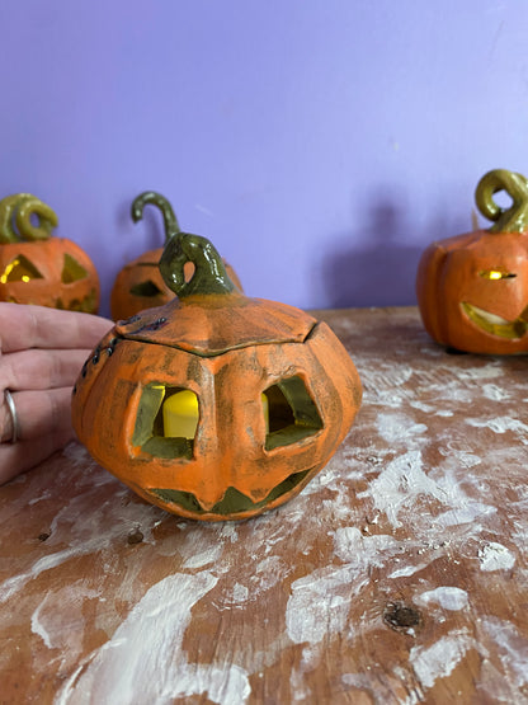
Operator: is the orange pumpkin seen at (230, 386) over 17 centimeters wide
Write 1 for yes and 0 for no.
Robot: 0
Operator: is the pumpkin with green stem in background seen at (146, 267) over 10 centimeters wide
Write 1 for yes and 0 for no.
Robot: 0
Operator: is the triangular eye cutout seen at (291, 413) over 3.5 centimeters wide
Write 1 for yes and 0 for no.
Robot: 0
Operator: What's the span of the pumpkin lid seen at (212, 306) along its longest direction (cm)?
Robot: 7.5 centimeters
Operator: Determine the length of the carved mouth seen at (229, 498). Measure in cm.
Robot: 6.1 centimeters
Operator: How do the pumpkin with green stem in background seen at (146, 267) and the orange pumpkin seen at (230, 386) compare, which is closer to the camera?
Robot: the orange pumpkin
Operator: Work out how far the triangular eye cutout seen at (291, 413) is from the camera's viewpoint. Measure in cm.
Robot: 34.6 centimeters
